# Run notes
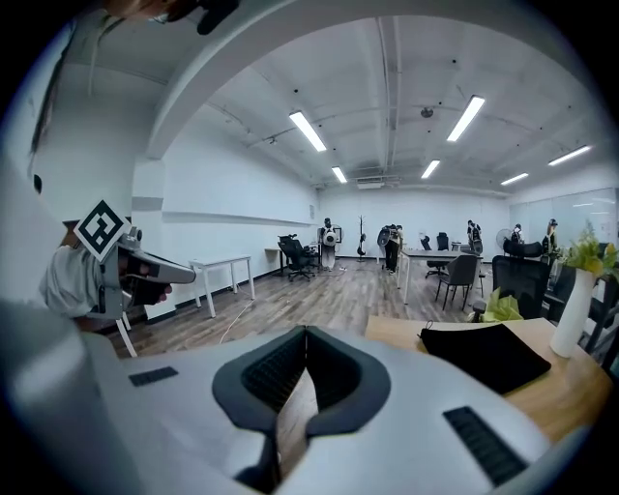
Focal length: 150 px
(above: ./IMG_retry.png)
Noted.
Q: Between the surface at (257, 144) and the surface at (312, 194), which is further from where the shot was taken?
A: the surface at (312, 194)
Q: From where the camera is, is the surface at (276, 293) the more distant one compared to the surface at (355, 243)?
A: no
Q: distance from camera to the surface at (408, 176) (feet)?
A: roughly 13.4 ft
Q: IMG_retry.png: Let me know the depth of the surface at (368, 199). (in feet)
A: roughly 16.3 ft
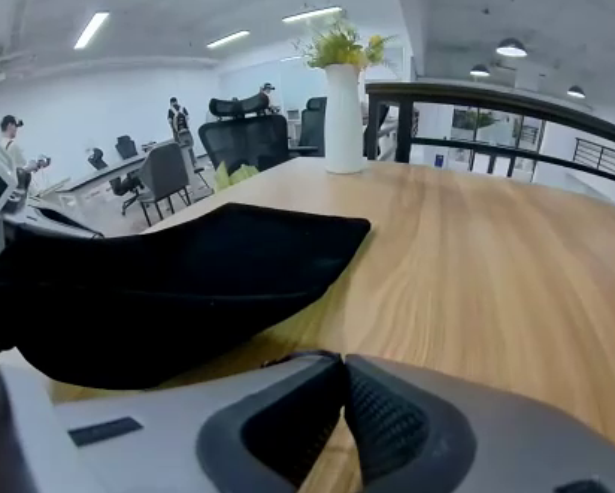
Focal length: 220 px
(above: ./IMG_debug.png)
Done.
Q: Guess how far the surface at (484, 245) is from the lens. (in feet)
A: roughly 0.7 ft
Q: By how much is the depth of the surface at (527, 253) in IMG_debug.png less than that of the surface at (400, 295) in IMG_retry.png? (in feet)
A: 6.5 ft
